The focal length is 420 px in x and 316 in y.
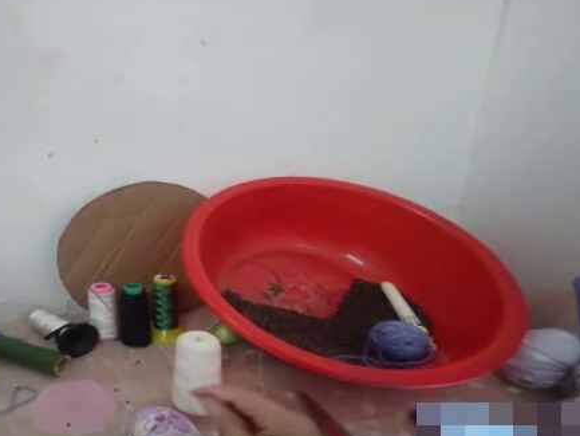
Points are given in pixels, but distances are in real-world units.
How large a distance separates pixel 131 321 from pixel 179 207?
235mm

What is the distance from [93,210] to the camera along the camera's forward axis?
21.21 inches

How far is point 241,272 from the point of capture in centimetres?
67.6

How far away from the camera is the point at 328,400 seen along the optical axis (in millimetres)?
506

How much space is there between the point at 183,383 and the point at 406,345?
10.60 inches

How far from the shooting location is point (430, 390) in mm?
557

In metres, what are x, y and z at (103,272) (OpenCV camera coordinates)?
(-0.252, 0.102, 0.563)

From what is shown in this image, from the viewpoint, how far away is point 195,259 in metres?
0.50

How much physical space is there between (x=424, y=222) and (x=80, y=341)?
514mm

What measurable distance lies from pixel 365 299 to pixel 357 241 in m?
0.11

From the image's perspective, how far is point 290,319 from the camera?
0.63 meters

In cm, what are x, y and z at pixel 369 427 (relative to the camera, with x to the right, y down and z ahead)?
(7.6, 28.0, 47.5)

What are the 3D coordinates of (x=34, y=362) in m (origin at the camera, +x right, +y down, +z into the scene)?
(-0.308, 0.248, 0.454)

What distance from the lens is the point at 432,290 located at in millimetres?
700

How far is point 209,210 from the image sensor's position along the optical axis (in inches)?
21.67

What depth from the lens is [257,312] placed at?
62.2 cm
